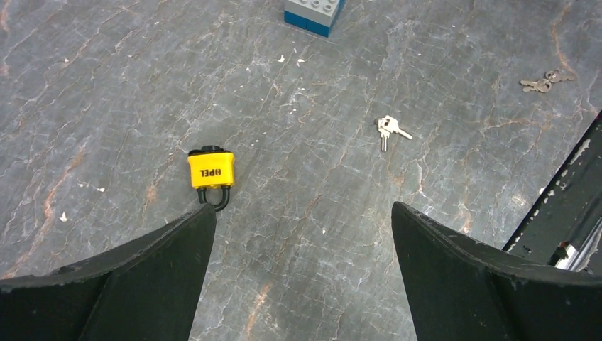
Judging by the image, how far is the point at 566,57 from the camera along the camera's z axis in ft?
1.369

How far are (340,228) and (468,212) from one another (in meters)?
0.150

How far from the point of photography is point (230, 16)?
0.419 meters

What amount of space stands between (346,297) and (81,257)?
28.7cm

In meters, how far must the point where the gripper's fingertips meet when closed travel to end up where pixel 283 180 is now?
0.208

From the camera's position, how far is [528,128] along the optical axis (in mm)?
385

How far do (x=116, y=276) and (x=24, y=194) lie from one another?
1.256 ft

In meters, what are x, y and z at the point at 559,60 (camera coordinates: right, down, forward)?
(0.348, -0.152, 0.416)

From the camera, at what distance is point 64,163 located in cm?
35.4

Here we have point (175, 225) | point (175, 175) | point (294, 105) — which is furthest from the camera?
point (294, 105)

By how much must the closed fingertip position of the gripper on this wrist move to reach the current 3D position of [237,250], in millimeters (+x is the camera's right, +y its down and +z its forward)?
(-72, 67, 183)

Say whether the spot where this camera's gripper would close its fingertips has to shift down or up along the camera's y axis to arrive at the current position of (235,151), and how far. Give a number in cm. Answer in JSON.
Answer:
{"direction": "up", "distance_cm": 4.2}

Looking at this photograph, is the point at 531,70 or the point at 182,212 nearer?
the point at 182,212

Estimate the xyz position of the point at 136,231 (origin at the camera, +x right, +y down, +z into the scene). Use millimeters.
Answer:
(-186, 66, 335)

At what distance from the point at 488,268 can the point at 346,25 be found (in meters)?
0.413

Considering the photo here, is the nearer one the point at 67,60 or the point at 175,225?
the point at 175,225

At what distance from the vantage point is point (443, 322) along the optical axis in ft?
0.311

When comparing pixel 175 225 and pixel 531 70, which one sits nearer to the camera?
pixel 175 225

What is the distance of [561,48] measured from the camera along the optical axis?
1.382 feet

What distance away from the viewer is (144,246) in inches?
3.68

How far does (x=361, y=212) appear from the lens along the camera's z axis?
349 mm

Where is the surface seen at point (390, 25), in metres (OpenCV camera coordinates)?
(0.117, -0.203, 0.423)

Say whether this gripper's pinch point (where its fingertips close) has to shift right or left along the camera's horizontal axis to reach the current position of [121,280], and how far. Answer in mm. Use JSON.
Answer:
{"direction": "left", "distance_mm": 43}

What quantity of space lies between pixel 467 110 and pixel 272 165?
25.7cm

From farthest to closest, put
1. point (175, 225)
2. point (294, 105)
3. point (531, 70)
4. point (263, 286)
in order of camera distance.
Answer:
point (531, 70) > point (294, 105) > point (263, 286) > point (175, 225)

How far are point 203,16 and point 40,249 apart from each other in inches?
13.46

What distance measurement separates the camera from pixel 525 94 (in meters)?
0.399
